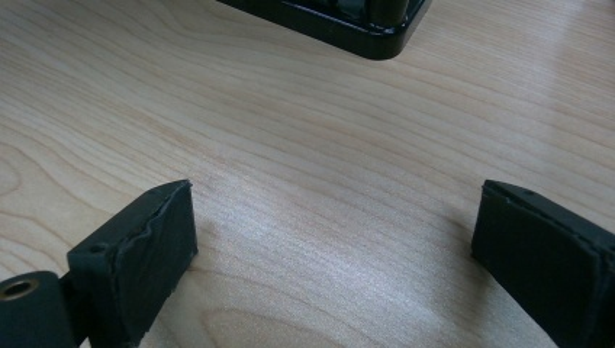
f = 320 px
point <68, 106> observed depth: 12.3 cm
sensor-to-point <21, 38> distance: 14.2 cm
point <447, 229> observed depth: 9.9 cm
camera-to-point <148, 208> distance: 6.6 cm
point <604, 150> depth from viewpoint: 11.4 cm
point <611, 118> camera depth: 12.1 cm
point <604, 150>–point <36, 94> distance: 21.8 cm
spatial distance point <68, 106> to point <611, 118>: 21.2 cm
